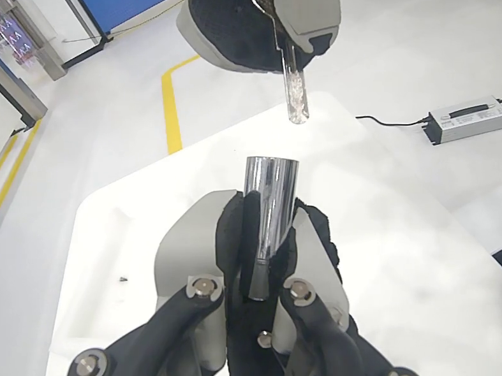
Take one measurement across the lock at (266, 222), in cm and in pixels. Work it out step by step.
Physical size ≈ 3.8 cm
Endpoints: (263, 267), (272, 157)
Apparent size = √((272 − 263)² + (267 − 157)²) = 110 px
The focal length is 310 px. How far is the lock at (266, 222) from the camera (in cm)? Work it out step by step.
Depth = focal length × physical size / apparent size = 310 × 3.8 / 110 = 10.7 cm
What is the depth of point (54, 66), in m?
4.231
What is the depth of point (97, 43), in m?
4.384
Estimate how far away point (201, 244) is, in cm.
9.1
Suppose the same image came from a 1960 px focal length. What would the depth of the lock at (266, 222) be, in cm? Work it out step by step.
Depth = focal length × physical size / apparent size = 1960 × 3.8 / 110 = 67.7 cm
